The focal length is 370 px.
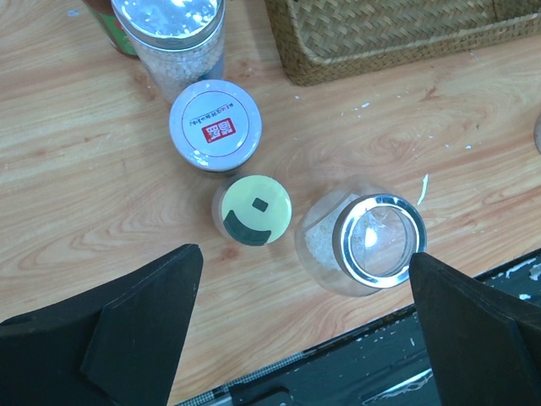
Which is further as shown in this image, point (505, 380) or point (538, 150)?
point (538, 150)

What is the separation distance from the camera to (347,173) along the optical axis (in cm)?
36.0

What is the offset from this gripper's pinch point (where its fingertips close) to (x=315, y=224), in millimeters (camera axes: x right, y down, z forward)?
(23, -3, 138)

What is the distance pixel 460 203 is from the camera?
37.6cm

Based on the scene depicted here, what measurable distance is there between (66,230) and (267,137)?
7.61 inches

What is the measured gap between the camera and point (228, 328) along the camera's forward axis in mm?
346

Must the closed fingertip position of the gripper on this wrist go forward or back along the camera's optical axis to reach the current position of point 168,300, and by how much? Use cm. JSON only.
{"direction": "back", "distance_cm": 2.9}

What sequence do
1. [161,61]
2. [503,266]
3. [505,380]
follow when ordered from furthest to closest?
[503,266], [161,61], [505,380]

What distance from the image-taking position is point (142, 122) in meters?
0.335

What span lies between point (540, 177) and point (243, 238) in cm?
36.3

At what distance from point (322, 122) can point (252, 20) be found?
11.5 cm

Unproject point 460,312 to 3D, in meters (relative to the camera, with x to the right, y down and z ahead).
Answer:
(0.050, 0.029, 0.091)

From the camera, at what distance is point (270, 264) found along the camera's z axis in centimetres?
35.1

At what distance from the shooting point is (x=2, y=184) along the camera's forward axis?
321mm

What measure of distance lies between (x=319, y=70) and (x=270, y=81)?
5.9cm

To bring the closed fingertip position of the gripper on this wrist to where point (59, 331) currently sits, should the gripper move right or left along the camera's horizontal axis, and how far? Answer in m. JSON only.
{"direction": "left", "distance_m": 0.052}

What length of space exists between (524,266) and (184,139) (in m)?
0.391

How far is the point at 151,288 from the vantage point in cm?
10.7

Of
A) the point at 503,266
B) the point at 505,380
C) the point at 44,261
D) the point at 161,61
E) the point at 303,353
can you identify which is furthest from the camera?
the point at 503,266

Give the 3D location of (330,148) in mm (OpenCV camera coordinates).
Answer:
(59, -54, 358)

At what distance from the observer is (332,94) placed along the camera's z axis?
35.8cm

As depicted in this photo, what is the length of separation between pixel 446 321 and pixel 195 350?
0.946 ft

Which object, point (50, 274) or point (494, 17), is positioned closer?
point (50, 274)

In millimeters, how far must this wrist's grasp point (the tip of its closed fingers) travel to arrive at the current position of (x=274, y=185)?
100

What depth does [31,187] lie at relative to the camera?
1.064 ft

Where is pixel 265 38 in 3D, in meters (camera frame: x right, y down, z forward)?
(-0.004, -0.156, 0.348)

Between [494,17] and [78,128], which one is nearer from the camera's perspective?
[78,128]
